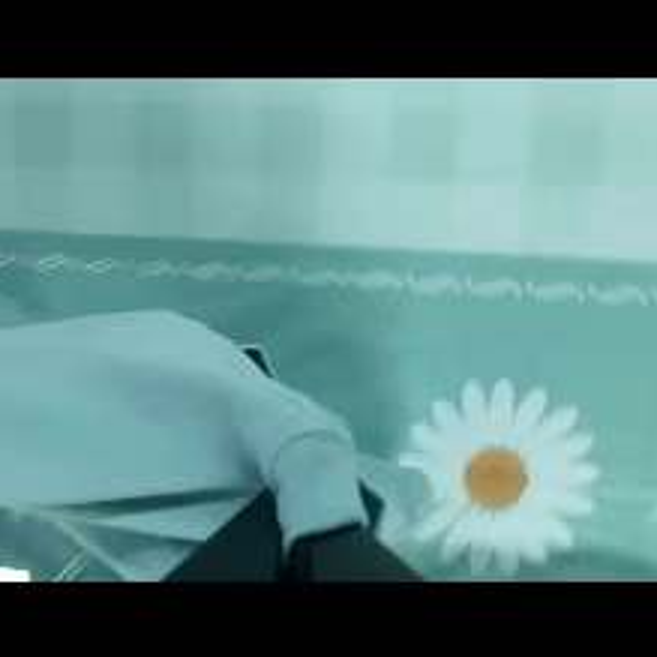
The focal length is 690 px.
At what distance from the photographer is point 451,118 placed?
410 millimetres

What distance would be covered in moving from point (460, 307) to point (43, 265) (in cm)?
26.5

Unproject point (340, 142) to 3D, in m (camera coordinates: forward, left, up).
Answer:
(0.416, -0.007, 0.110)

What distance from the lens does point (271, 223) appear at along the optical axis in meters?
0.424

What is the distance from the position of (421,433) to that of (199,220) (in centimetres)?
19.1

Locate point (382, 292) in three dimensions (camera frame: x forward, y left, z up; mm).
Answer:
(422, -33, 22)

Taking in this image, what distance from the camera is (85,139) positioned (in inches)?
16.87

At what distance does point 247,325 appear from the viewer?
0.430m

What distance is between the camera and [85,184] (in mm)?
431

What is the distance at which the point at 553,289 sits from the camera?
41.5cm

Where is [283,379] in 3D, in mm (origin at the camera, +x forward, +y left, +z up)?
(432, 28, -32)

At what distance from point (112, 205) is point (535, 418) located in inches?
11.51

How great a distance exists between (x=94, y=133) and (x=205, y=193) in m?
0.080

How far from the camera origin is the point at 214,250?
0.428 meters

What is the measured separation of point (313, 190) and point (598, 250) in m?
0.169

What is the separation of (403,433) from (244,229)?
160mm

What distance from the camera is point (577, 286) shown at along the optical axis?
1.356 ft

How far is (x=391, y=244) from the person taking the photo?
1.376 ft
